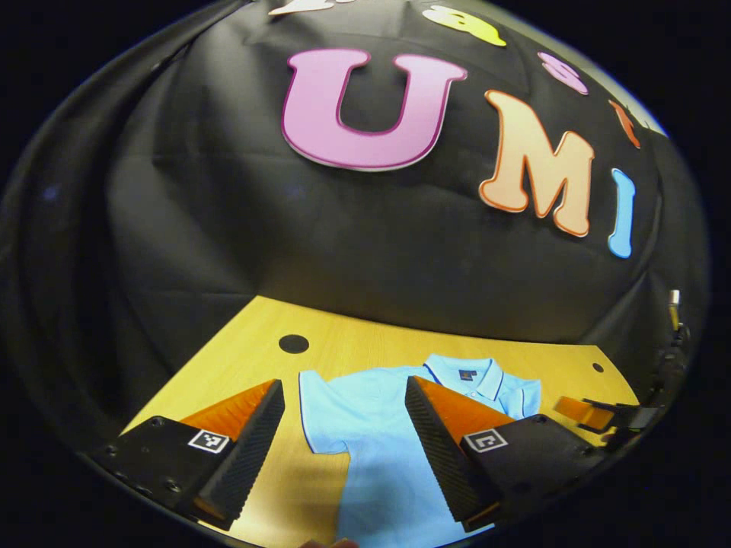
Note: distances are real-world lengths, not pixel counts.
The Euclidean distance from pixel (x=517, y=208) to pixel (x=387, y=185) measures 248 millimeters.
From the camera's viewpoint, the closer of pixel (x=517, y=208) and pixel (x=209, y=366) is pixel (x=209, y=366).
Taking depth into account, pixel (x=436, y=168) and pixel (x=209, y=366) are 506 millimeters apart.
In this image, the depth of pixel (x=387, y=185) is roughly 375 millimeters.
As the crow flies, pixel (x=306, y=122) to pixel (x=196, y=120) is 247 millimeters.
